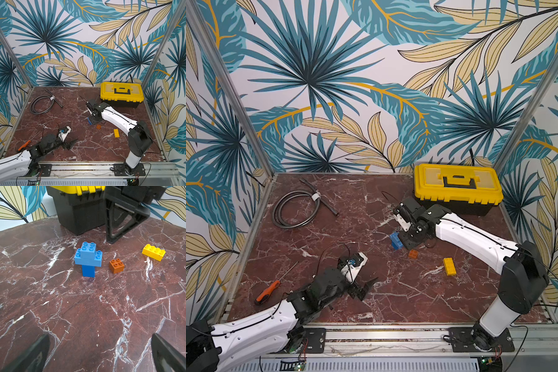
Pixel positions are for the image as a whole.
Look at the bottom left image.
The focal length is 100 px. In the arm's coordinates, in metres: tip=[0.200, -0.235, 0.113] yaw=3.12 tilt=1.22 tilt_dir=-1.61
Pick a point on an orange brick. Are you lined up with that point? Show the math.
Orange brick: pixel (116, 265)
Spot straight below the gripper: (96, 357)
Gap right in the picture ≈ 0.051 m
Gap up in the picture ≈ 0.187 m
Picture right, in the arm's axes = (cos(yaw), sin(yaw)) = (cos(3.12), sin(3.12)) = (-1.000, 0.022)
Picture up, in the arm's axes = (-sin(yaw), cos(yaw)) = (-0.022, -1.000)
Move = gap right × picture right + gap up × picture up = 0.051 × (-1.000, 0.022) + 0.187 × (-0.022, -1.000) = (-0.055, -0.186) m
Target = tip + move = (0.200, -0.235) + (-0.055, -0.186) = (0.145, -0.421) m
Length of the move = √((-0.055)² + (-0.186)²) = 0.194 m
Lined up (within 0.02 m)? 0.194 ≥ 0.02, so no
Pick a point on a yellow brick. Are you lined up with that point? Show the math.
Yellow brick: pixel (153, 252)
Spot straight below the gripper: (96, 357)
Gap right in the picture ≈ 0.177 m
Gap up in the picture ≈ 0.256 m
Picture right, in the arm's axes = (cos(yaw), sin(yaw)) = (cos(3.12), sin(3.12)) = (-1.000, 0.022)
Picture up, in the arm's axes = (-sin(yaw), cos(yaw)) = (-0.022, -1.000)
Move = gap right × picture right + gap up × picture up = 0.177 × (-1.000, 0.022) + 0.256 × (-0.022, -1.000) = (-0.183, -0.252) m
Target = tip + move = (0.200, -0.235) + (-0.183, -0.252) = (0.017, -0.487) m
Length of the move = √((-0.183)² + (-0.252)²) = 0.311 m
Lined up (within 0.02 m)? 0.311 ≥ 0.02, so no
